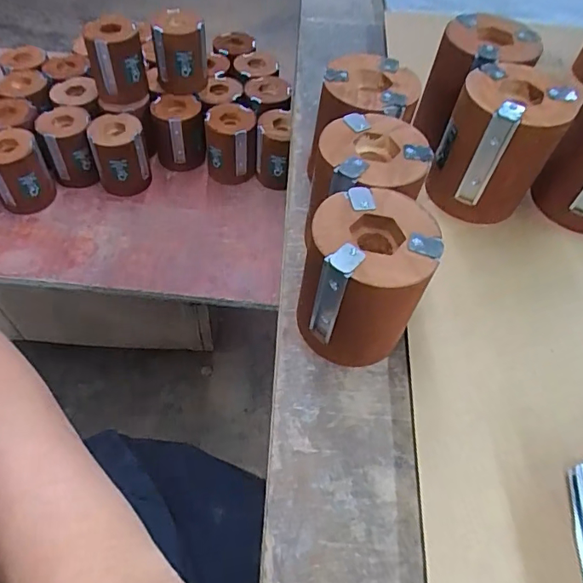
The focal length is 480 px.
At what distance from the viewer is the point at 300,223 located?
0.434m

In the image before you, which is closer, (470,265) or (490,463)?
(490,463)

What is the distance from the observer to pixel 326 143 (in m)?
0.349

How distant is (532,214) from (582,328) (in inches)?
4.50

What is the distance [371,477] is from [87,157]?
0.625 m

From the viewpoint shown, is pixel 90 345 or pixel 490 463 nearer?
pixel 490 463

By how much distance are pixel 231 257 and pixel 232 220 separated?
7.8 centimetres

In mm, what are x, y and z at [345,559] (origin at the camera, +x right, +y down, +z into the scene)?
(30, 151, 286)

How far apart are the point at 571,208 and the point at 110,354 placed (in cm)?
93.8

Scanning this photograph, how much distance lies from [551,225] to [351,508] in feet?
0.981

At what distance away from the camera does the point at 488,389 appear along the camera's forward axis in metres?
0.339

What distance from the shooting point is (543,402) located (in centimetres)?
33.9

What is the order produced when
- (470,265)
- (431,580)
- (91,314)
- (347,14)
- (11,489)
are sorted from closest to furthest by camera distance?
(11,489) < (431,580) < (470,265) < (347,14) < (91,314)

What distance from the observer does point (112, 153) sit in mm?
681

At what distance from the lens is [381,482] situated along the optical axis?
0.312 m

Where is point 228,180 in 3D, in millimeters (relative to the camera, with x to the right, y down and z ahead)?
(-106, -186, 796)

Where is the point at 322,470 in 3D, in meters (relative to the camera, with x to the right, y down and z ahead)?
(0.019, 0.111, 0.313)

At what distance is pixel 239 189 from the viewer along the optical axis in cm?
80.4

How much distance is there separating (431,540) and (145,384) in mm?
860

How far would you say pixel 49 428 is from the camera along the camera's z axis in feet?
0.745

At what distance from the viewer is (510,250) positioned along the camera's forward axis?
0.412 m

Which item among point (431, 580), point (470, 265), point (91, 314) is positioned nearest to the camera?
point (431, 580)
